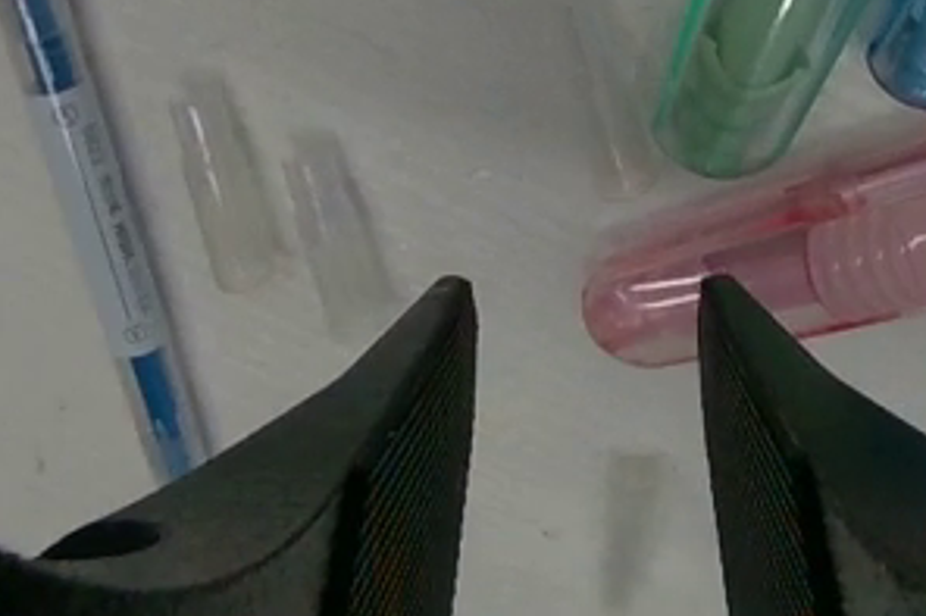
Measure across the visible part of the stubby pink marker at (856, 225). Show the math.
Real size ≈ 2.6 cm
Edge pixels: (837, 161), (885, 320)
Size in pixels = √((885 − 837)² + (320 − 161)²) = 166 px
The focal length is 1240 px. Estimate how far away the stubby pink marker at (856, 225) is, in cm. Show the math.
Distance from the camera = focal length × real size ÷ size in pixels = 1240 × 2.6 ÷ 166 = 19.4 cm
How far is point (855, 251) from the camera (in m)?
0.183
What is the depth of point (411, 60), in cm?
18.5
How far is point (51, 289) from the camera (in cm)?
20.7
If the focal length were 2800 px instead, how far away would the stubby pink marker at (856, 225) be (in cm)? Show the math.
Distance from the camera = focal length × real size ÷ size in pixels = 2800 × 2.6 ÷ 166 = 43.9 cm
